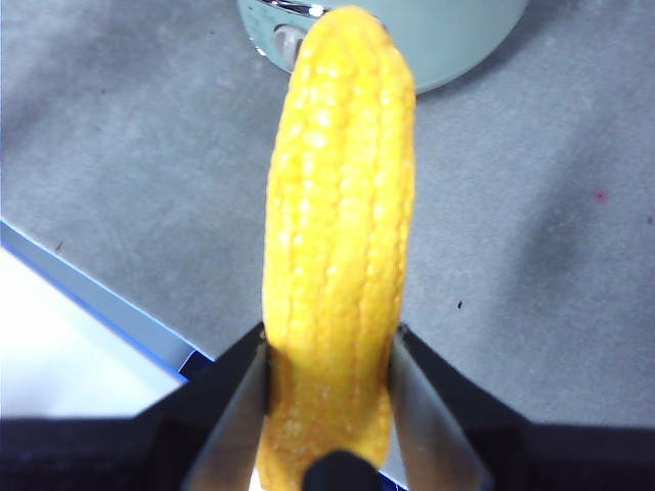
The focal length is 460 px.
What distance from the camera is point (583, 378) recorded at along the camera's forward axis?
0.314 meters

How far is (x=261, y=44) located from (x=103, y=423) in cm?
33.0

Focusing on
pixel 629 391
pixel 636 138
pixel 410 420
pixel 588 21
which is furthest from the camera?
pixel 588 21

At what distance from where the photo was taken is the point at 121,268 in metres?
0.395

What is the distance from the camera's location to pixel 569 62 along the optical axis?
1.247ft

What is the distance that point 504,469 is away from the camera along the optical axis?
0.260 ft

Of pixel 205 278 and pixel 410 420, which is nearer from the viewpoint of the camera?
pixel 410 420

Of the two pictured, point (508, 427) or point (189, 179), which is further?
point (189, 179)

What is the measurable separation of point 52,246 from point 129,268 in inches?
3.17

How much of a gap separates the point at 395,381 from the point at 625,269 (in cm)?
28.3

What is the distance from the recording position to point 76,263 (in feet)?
1.325

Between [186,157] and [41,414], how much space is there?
0.243m

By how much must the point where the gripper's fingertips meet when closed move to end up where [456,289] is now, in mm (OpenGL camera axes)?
(91, -8, -211)

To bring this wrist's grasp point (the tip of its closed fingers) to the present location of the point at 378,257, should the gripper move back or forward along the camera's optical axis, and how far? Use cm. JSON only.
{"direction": "back", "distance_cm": 2.0}

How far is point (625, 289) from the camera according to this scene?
0.325 m

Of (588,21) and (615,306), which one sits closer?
(615,306)

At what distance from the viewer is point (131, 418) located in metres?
0.082

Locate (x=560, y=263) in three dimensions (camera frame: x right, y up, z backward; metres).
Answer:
(0.164, -0.014, -0.338)

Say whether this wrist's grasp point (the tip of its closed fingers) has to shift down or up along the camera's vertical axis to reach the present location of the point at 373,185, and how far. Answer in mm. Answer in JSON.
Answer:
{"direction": "up", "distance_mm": 40}

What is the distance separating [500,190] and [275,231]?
286mm

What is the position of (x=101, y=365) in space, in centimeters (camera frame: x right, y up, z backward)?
(-18.8, -9.8, -37.3)

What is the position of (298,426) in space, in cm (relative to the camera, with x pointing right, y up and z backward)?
(-1.0, -4.8, -12.1)

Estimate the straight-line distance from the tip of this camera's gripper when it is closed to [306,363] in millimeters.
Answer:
19

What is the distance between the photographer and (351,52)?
0.109 m

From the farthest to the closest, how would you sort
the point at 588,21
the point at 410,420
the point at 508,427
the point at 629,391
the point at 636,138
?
the point at 588,21 > the point at 636,138 > the point at 629,391 > the point at 410,420 > the point at 508,427

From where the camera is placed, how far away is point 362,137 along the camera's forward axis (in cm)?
11.0

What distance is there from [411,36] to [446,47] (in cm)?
3.4
